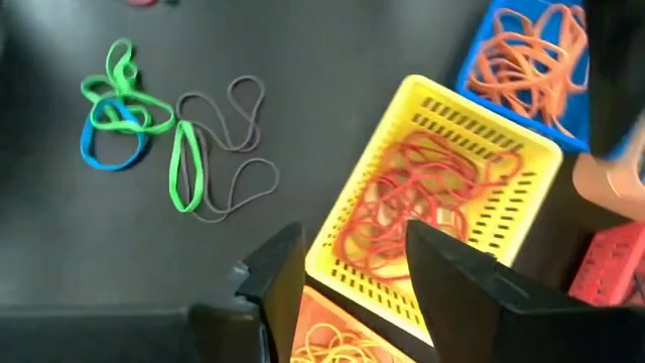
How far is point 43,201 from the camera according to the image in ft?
0.943

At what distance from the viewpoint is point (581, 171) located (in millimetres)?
250

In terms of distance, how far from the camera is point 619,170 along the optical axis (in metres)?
0.209

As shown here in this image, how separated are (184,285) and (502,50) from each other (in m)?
0.325

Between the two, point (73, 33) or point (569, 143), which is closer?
point (569, 143)

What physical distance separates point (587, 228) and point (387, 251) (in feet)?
0.527

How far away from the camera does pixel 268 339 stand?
0.062m

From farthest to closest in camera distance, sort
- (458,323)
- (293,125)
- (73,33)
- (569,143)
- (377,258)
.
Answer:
1. (73,33)
2. (293,125)
3. (377,258)
4. (569,143)
5. (458,323)

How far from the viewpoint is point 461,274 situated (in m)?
0.070

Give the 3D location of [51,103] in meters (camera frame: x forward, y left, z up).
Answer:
(0.299, 0.248, 0.072)

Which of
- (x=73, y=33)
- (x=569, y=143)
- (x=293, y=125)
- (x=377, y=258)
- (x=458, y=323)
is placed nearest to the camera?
(x=458, y=323)

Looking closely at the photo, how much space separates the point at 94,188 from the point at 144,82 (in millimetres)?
104

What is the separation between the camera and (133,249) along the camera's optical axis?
0.277 metres

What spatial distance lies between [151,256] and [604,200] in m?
0.358

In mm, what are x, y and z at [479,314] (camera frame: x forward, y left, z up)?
(64, -31, -26)

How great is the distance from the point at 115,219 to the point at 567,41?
411 mm

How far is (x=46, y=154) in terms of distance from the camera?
11.53 inches

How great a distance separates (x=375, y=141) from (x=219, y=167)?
0.140 m

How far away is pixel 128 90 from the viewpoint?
28.8 cm

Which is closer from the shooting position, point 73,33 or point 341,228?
point 341,228

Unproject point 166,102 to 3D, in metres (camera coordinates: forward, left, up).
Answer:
(0.292, 0.138, 0.071)

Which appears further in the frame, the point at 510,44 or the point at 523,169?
the point at 510,44

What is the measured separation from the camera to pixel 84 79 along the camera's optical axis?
0.301 metres
